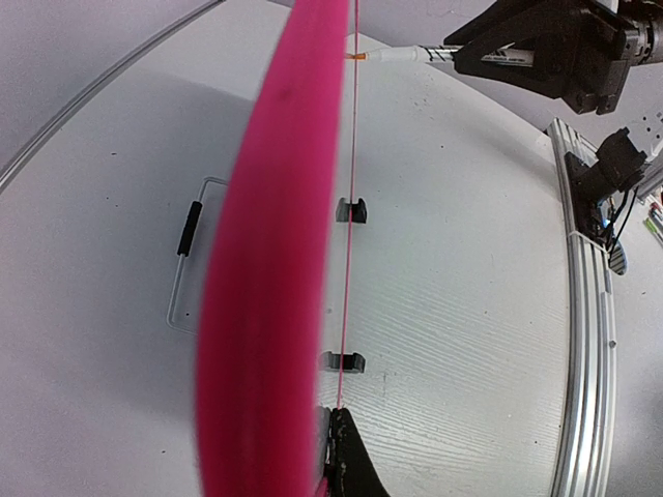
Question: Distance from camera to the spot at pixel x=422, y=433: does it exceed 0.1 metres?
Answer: yes

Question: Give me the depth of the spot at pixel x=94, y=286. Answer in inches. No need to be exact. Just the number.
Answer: 11

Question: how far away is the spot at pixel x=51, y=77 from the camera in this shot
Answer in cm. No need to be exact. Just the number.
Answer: 32

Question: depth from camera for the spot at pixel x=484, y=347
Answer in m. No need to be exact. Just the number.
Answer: 0.34

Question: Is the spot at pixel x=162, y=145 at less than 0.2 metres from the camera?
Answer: no

